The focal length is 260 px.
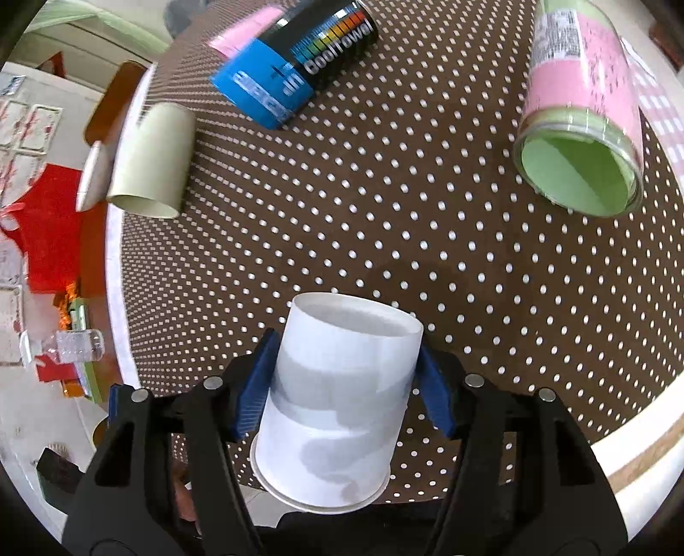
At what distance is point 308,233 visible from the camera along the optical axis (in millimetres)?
166

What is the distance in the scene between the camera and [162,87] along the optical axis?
320 mm

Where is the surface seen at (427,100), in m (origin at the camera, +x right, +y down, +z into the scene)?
(0.054, -0.106, 0.140)

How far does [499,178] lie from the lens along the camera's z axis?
0.401ft

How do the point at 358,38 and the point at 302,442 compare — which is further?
the point at 358,38

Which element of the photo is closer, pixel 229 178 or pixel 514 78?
pixel 514 78

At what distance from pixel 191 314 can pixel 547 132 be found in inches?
10.80

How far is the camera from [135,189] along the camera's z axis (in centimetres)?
16.4

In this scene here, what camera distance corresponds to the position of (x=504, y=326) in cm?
11.7

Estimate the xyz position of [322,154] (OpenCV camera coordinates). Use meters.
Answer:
(-0.014, -0.075, 0.167)

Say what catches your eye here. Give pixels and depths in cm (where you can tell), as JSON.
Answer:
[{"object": "pink-green cup", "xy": [581, 111]}, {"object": "white paper cup", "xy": [337, 406], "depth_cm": 8.3}, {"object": "dotted brown tablecloth", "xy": [384, 239], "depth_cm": 14.7}]

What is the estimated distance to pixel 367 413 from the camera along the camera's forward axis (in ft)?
0.276

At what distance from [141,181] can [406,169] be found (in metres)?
0.209

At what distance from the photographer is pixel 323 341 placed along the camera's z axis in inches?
3.37

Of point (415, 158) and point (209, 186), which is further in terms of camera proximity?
point (209, 186)

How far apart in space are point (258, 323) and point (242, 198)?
97 millimetres

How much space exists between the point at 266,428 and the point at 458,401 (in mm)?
80

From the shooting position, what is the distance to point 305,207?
0.169 metres
